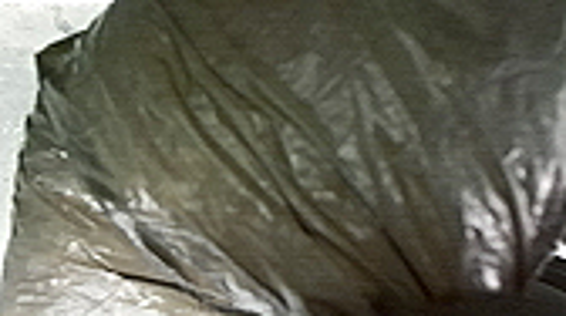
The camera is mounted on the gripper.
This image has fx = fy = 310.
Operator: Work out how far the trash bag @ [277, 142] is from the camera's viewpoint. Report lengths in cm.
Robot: Close to 12.8 cm.
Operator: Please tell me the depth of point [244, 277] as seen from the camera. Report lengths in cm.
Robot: It's 13.8 cm away.
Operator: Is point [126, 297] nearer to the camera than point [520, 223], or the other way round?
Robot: Point [520, 223] is closer to the camera.
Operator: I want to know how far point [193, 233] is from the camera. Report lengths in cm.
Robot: It's about 13.8 cm away.
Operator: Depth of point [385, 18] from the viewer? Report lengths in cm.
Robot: Approximately 12.9 cm.
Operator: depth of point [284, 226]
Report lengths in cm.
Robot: It's roughly 12.8 cm from the lens.
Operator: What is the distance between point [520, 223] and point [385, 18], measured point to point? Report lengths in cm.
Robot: That's roughly 10.1 cm.
